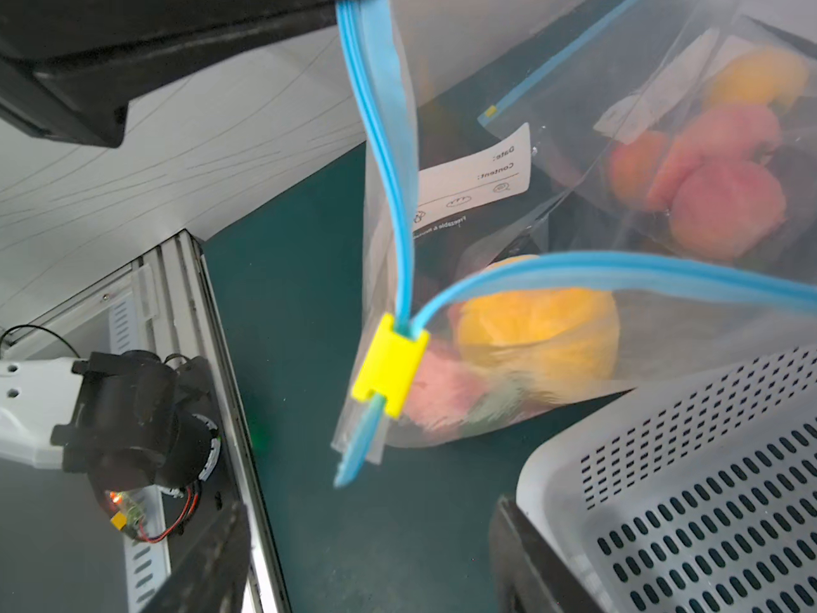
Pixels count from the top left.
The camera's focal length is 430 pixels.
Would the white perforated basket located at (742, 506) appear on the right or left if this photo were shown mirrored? Left
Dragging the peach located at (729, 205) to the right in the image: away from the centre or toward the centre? Away from the centre
